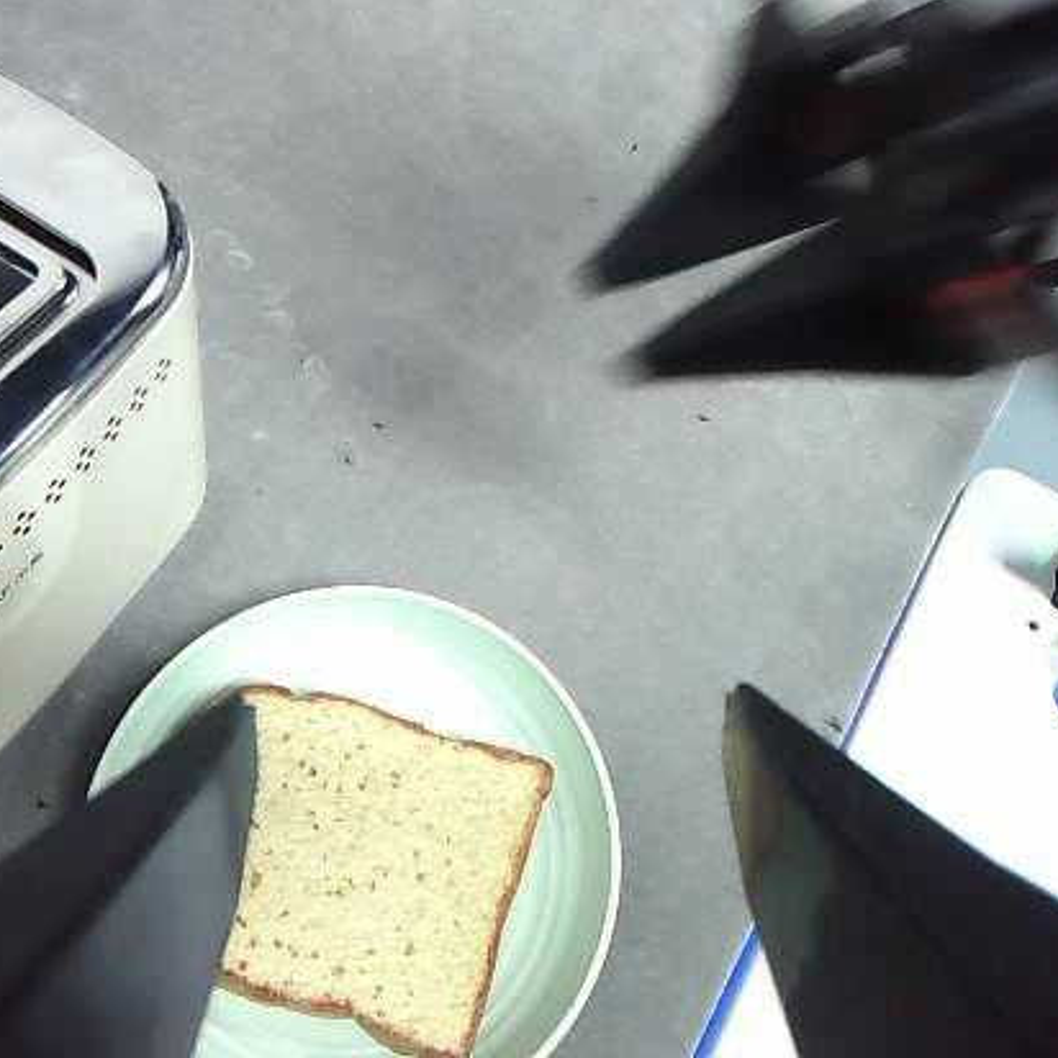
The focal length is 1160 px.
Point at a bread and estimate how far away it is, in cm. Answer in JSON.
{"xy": [391, 828], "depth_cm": 42.2}
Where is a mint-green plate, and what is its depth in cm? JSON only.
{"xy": [409, 653], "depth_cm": 48.0}
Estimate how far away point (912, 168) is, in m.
0.274
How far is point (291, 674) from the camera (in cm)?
47.5
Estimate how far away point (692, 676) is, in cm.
52.4
